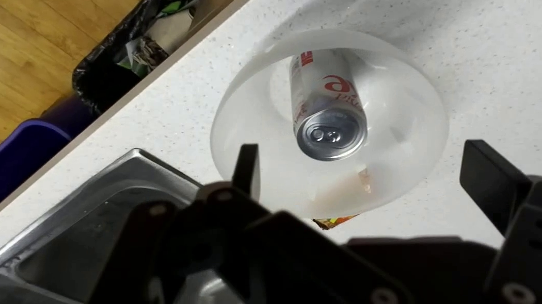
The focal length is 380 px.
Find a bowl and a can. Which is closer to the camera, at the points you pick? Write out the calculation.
Bowl: pixel (413, 114), depth ≈ 35.6 cm
Can: pixel (328, 93), depth ≈ 28.0 cm
Comparison: 28.0 < 35.6
Answer: can
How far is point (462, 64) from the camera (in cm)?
37.4
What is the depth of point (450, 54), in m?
0.366
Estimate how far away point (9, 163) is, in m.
1.012
